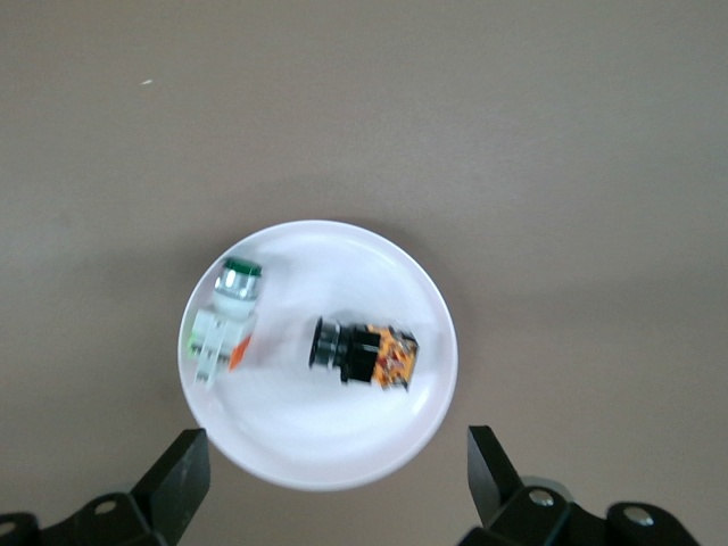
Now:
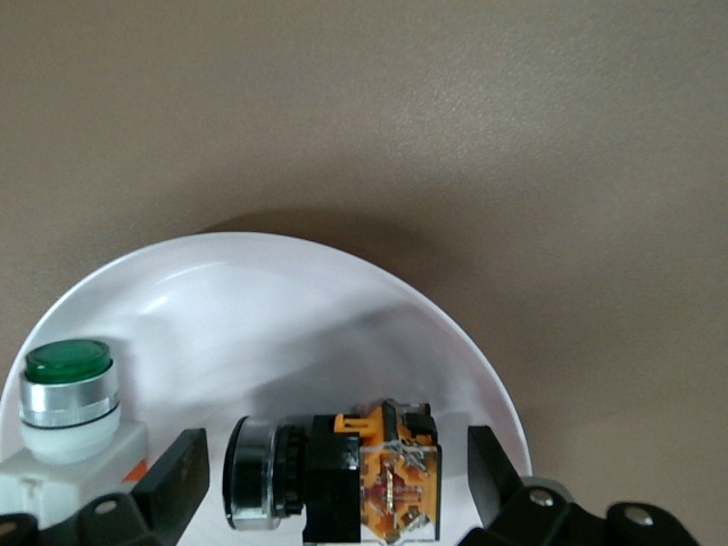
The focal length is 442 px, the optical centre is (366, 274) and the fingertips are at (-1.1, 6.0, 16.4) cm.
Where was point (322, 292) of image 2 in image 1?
[372, 262]
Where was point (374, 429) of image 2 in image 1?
[386, 333]
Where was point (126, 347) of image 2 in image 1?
[263, 269]
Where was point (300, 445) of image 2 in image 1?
[351, 335]
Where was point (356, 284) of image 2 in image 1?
[390, 261]
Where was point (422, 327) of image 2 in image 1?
[417, 288]
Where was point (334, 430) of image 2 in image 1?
[367, 331]
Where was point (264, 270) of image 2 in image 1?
[347, 244]
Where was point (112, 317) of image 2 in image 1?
[260, 253]
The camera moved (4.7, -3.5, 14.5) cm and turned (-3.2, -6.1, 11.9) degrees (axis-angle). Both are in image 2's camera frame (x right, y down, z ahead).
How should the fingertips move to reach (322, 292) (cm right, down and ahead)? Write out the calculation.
In image 1: (372, 262)
Lens distortion: small
Without the rotation = (372, 262) rotated by (3.2, 6.1, -11.9) degrees = (414, 231)
Disparity in x = 414 - 322 = 92 px
Pixels from centre = 414 - 366 = 48 px
Depth = (focal length * move right - pixels from centre * move ahead) / disparity = (442 * 4.7 - 48 * 14.5) / 92 = (2077.4 - 696) / 92 = 1381.4 / 92 = 15.0 cm
Right of the camera = (x - centre x) * depth / focal length = (322 - 366) * 15.0 / 442 = -1.5 cm
Down from the camera = (y - centre y) * depth / focal length = (292 - 274) * 15.0 / 442 = 0.6 cm
Offset = (right, down, depth) - fingertips = (-1.5, 0.6, 15.0) - (-1.1, 6.0, 16.4) = (-0.4, -5.4, -1.4) cm
Would the fingertips close on that exact spot? no
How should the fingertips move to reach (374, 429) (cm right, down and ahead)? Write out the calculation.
In image 1: (386, 333)
Lens distortion: small
Without the rotation = (386, 333) rotated by (3.2, 6.1, -11.9) degrees = (442, 298)
Disparity in y = 298 - 429 = -131 px
Pixels from centre = 298 - 274 = 24 px
Depth = (focal length * move down - pixels from centre * move ahead) / disparity = (442 * (-3.5) - 24 * 14.5) / (-131) = (-1547 - 348) / (-131) = -1895 / (-131) = 14.5 cm
Right of the camera = (x - centre x) * depth / focal length = (374 - 366) * 14.5 / 442 = 0.3 cm
Down from the camera = (y - centre y) * depth / focal length = (429 - 274) * 14.5 / 442 = 5.1 cm
Offset = (right, down, depth) - fingertips = (0.3, 5.1, 14.5) - (-1.1, 6.0, 16.4) = (1.4, -0.9, -1.9) cm
Would the fingertips close on that exact spot? maybe
